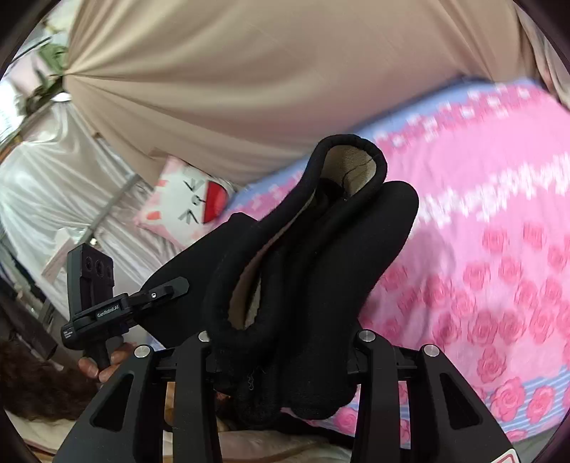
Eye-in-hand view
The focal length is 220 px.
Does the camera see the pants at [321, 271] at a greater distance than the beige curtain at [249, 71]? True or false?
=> false
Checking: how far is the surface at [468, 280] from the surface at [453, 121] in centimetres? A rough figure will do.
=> 35 centimeters
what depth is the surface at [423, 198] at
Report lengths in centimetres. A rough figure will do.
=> 27 centimeters
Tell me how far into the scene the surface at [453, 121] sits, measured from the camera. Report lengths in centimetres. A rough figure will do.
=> 31 centimeters
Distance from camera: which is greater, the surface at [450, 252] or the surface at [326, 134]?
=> the surface at [326, 134]
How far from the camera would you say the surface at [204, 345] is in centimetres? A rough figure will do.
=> 8 centimeters
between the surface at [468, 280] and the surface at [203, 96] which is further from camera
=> the surface at [203, 96]
